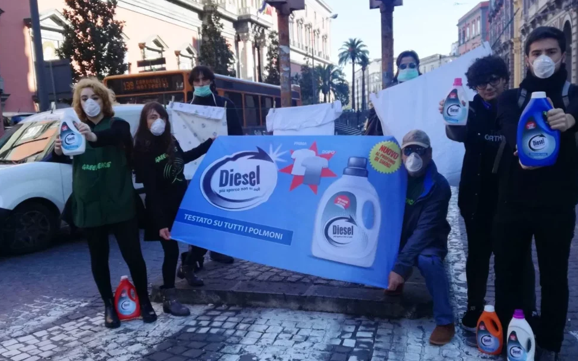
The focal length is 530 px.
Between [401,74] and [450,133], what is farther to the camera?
[401,74]

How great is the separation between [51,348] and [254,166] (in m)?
2.14

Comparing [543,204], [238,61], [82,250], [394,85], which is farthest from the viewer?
[238,61]

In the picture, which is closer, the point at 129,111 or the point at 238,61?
the point at 129,111

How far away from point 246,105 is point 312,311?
13.2m

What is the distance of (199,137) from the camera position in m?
7.95

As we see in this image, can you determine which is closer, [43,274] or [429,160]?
[429,160]

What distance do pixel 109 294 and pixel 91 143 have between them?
50.5 inches

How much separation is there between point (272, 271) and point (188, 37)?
37.1 m

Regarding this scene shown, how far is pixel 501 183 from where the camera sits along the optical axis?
330cm

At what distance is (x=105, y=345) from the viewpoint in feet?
13.0

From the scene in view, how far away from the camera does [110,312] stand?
433 centimetres

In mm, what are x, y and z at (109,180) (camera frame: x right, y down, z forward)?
(-1403, 0, 4144)

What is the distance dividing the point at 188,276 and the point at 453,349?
2.41 metres

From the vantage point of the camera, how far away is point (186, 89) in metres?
13.5

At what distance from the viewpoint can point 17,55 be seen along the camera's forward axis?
23.9 m

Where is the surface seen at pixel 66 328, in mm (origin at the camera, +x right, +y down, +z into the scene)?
(-1849, 1227, 4384)

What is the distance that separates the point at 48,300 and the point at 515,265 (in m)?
4.28

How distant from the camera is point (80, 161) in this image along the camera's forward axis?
4.10 metres

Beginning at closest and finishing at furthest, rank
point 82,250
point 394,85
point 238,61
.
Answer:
point 394,85
point 82,250
point 238,61

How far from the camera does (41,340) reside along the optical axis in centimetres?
416

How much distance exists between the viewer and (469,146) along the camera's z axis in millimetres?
3663

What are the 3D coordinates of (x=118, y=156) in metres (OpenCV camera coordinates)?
(-1.36, -0.19, 4.23)
